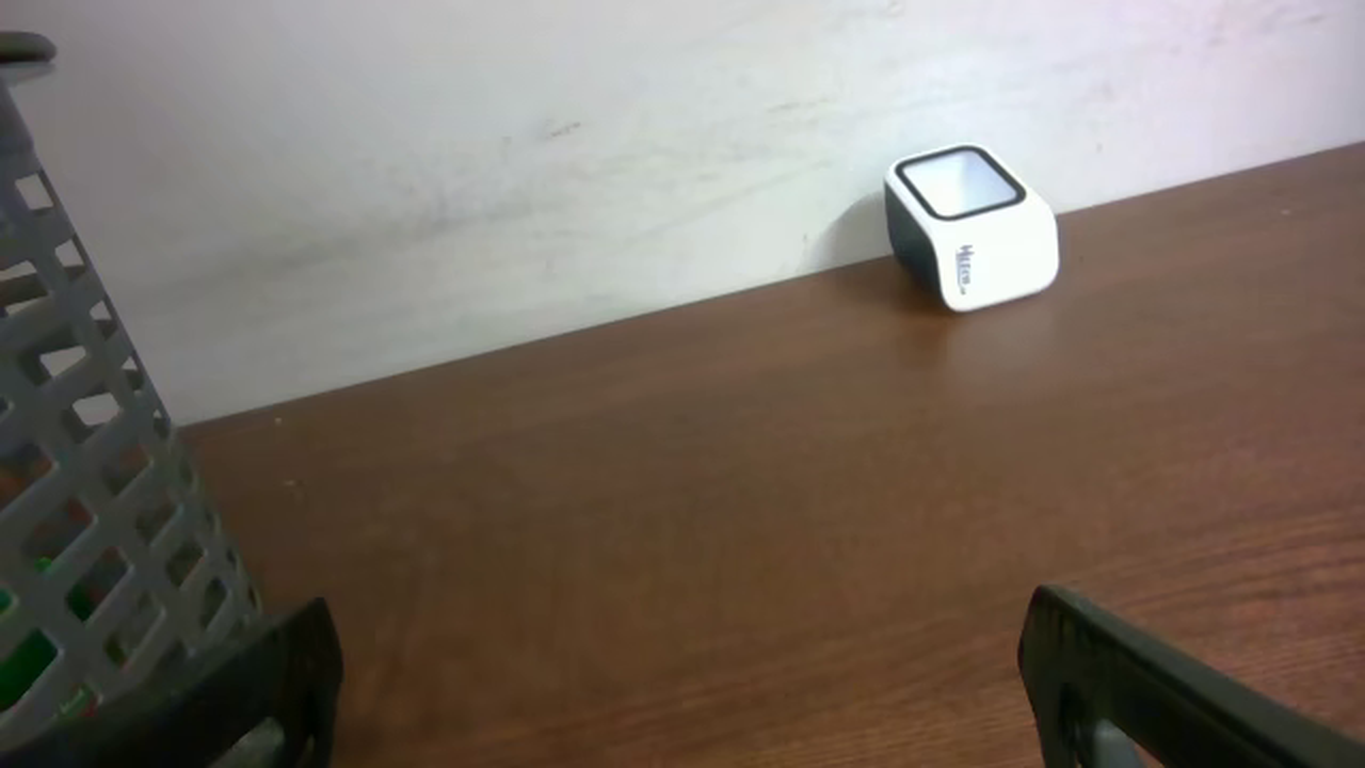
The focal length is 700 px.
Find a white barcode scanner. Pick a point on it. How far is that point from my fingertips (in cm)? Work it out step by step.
Where the fingertips would meet: pixel (678, 630), depth: about 9.5 cm
White barcode scanner: pixel (969, 220), depth: about 48.8 cm
Ahead = object depth - fingertip depth = 48.8 - 9.5 = 39.3 cm
Right of the fingertips: about 20.2 cm
Down from the fingertips: about -15.0 cm
Distance = sqrt(ahead^2 + right^2 + down^2) = sqrt(39.3^2 + 20.2^2 + (-15.0)^2) = 46.7 cm
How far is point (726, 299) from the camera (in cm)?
62.3
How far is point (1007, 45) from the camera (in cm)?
55.3
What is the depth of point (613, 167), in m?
0.574
